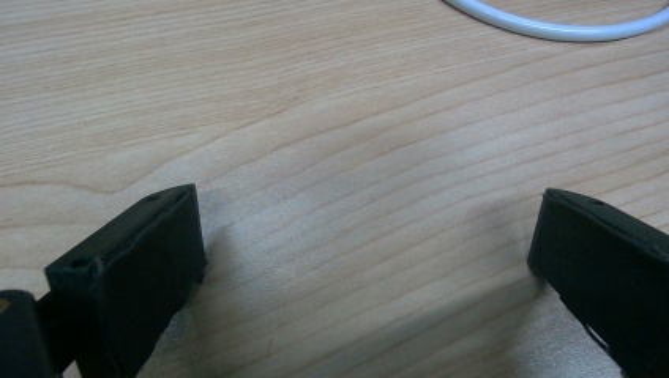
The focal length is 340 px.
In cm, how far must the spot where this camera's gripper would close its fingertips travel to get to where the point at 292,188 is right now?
3.3

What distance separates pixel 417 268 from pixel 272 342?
56 mm

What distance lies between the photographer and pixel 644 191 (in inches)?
5.39

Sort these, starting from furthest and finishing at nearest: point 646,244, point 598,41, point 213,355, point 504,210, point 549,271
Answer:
point 598,41 → point 504,210 → point 213,355 → point 549,271 → point 646,244

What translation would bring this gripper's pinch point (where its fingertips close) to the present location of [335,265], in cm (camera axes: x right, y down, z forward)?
(-0.9, 2.0, 0.9)

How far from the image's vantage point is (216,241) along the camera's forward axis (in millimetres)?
124

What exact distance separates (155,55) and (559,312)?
0.637ft

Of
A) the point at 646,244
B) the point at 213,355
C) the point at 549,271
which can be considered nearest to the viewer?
the point at 646,244

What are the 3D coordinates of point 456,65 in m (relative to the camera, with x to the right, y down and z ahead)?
(0.056, -0.057, 0.157)

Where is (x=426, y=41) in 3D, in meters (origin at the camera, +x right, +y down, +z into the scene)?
(0.043, -0.070, 0.161)

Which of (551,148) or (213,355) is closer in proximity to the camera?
(213,355)

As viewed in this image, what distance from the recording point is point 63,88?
146 millimetres

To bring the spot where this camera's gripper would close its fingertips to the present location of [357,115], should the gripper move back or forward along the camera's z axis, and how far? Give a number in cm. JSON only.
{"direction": "forward", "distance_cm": 3.1}

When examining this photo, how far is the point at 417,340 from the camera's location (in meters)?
0.114

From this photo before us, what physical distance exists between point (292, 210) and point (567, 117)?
125 mm

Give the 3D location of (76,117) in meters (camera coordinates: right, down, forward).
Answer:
(-0.107, -0.030, 0.141)

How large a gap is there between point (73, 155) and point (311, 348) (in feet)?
0.388

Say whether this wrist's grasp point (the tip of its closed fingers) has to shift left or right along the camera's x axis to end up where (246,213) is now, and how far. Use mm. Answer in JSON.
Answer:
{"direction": "left", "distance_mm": 42}

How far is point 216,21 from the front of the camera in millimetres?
162

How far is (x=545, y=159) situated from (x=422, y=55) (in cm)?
7.0

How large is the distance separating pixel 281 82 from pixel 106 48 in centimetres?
8.3

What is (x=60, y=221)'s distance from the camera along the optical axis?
4.90 inches

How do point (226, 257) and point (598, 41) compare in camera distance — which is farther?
point (598, 41)

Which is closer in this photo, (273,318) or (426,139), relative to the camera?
(273,318)

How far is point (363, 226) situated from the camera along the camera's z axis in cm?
12.8

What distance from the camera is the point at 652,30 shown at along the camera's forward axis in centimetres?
16.9

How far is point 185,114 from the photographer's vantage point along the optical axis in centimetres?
14.3
